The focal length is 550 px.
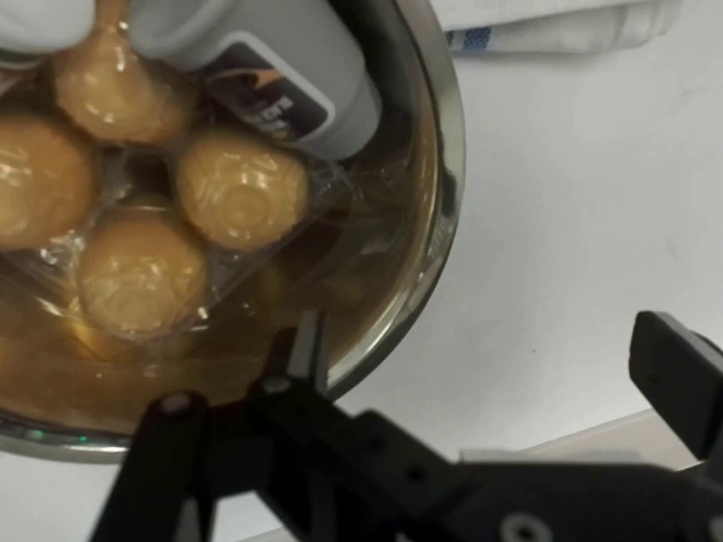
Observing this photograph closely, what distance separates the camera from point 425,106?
14.6 centimetres

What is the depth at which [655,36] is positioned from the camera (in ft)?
0.682

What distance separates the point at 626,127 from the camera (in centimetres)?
24.6

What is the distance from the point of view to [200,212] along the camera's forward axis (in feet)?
0.520

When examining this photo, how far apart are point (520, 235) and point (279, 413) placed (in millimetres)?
186

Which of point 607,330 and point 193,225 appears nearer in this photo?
point 193,225

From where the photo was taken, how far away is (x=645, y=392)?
0.151 meters

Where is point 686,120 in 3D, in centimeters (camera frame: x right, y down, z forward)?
(14.8, -6.9, 25.0)

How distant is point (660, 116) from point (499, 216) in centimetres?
8.4

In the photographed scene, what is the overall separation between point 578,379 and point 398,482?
0.847 feet

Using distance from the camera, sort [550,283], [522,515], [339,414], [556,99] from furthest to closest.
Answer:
[550,283] → [556,99] → [339,414] → [522,515]

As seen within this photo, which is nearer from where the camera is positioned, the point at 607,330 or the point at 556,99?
the point at 556,99

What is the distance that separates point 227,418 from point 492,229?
0.178 metres

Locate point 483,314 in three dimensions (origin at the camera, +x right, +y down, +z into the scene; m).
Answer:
(0.062, 0.022, 0.279)

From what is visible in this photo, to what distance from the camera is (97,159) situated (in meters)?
0.164

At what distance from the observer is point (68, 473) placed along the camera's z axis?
283 mm

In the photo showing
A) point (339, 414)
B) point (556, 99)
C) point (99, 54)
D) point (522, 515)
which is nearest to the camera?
point (522, 515)

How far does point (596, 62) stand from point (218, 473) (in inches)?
8.52

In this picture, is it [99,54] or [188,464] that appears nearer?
[188,464]

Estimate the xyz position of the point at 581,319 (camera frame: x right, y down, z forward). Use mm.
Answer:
(117, 26, 291)

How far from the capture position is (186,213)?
0.166 metres

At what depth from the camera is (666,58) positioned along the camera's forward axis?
0.234 meters
